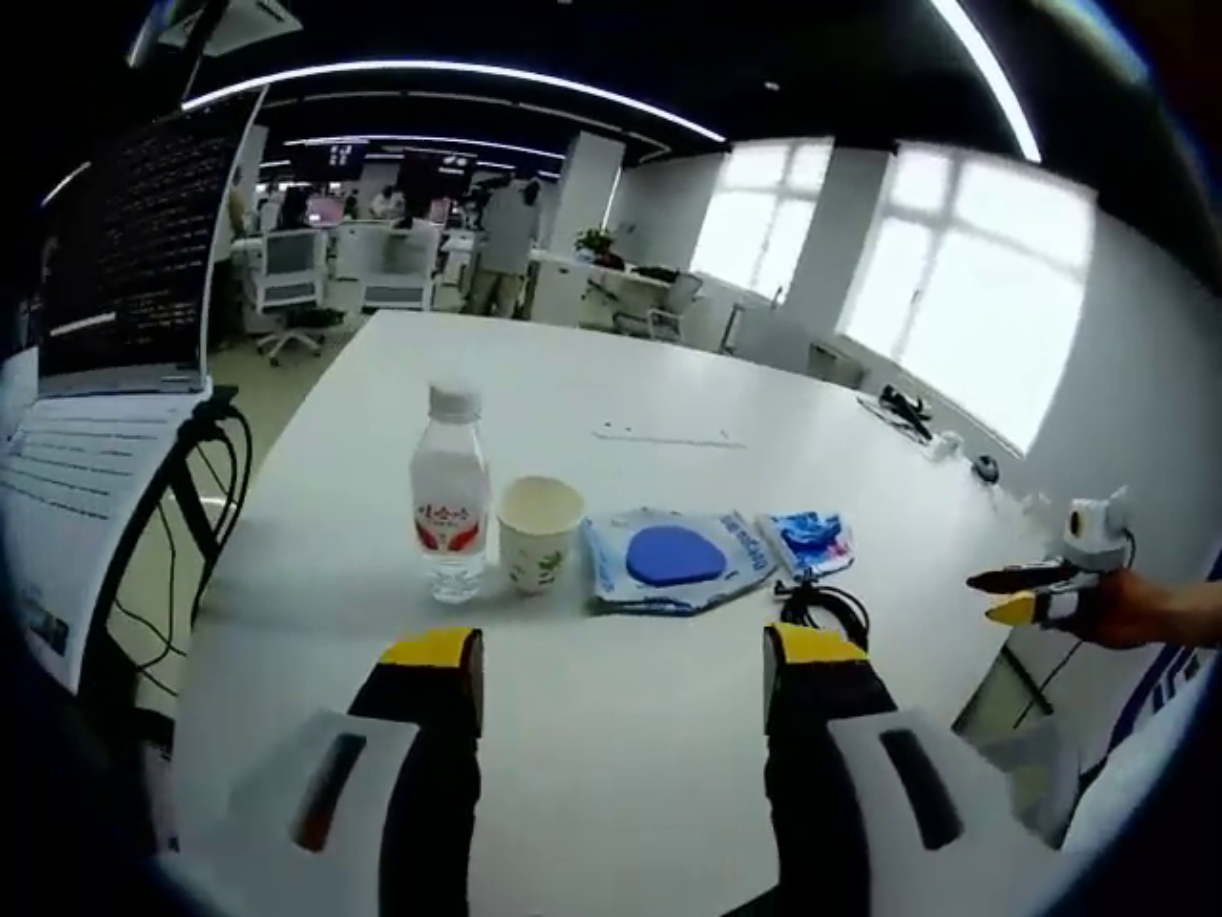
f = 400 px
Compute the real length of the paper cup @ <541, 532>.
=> 0.097 m
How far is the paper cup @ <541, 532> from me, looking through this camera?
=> 0.286 m
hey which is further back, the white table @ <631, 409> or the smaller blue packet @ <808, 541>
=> the white table
